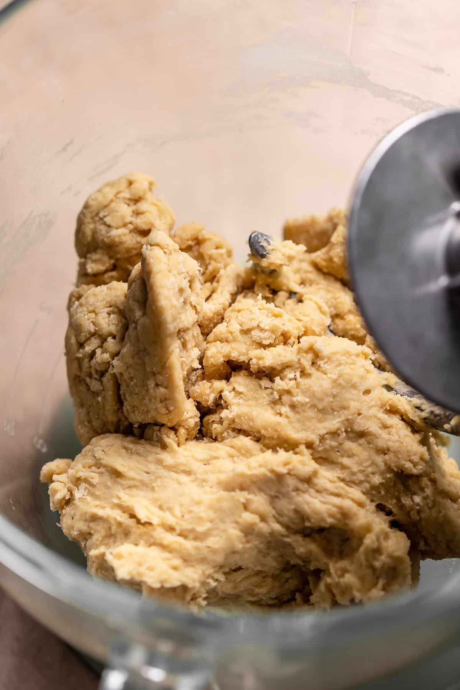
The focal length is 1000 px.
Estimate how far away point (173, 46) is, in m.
0.443
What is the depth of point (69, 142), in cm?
43.9
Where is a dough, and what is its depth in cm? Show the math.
Position in the image: (227, 525)
Endpoints: (50, 492), (417, 561)
Size in the image = √((417 - 50)² + (561 - 492)²) = 373 px
Real size ≈ 13.0 cm
Depth = focal length · real size / size in the image = 1000 · 13.0 / 373 = 34.9 cm
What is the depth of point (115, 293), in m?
0.383
